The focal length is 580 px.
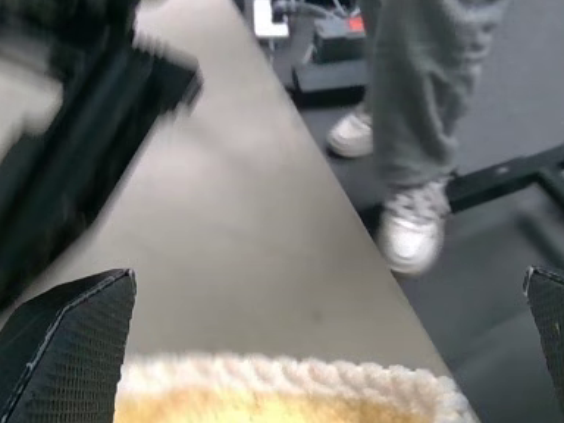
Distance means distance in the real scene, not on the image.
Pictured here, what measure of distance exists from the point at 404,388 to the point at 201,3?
0.24 metres

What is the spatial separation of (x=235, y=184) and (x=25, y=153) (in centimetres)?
10.9

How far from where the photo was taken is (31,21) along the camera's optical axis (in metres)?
0.14

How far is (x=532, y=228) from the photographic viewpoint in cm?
112.2

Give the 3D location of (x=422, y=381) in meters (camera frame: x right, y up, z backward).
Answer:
(0.036, -0.043, -0.146)

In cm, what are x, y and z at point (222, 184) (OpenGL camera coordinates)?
(-2.3, 1.0, -22.9)

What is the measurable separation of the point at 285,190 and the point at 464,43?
67.3 centimetres

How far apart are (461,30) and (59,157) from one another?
2.533 feet

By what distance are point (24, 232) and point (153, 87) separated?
0.152ft

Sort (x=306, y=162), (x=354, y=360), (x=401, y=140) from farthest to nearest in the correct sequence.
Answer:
(x=401, y=140), (x=306, y=162), (x=354, y=360)

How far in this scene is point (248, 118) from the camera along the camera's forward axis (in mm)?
256

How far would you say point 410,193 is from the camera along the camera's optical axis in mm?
1018

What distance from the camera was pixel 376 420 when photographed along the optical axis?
0.14 metres

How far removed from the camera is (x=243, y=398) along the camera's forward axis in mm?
153

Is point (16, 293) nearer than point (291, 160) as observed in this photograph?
Yes

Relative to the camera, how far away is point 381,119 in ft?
3.00

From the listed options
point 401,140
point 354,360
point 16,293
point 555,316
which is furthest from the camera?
point 401,140

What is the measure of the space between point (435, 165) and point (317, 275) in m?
0.80

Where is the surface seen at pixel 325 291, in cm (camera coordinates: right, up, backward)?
(1.5, -2.7, -19.7)

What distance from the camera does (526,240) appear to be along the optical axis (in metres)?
1.11

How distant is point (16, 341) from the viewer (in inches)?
2.71

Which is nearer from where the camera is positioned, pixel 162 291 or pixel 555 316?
pixel 555 316

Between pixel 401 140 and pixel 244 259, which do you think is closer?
pixel 244 259
